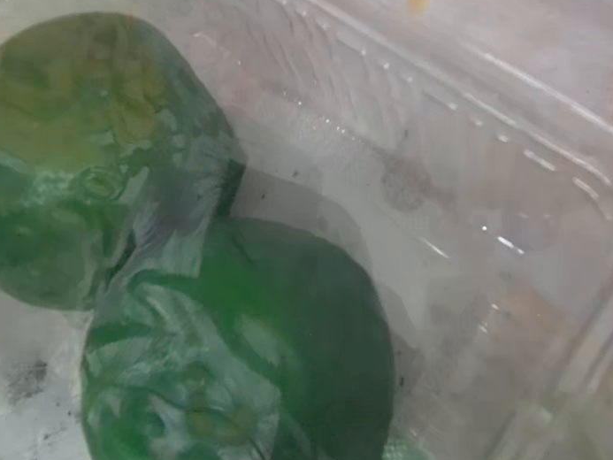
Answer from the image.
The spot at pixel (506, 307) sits 0.158m from the camera.
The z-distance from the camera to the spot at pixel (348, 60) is 0.181m.
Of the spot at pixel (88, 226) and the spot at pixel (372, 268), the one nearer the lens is the spot at pixel (88, 226).
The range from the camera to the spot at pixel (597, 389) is 0.149m.
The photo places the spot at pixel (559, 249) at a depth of 0.156m.
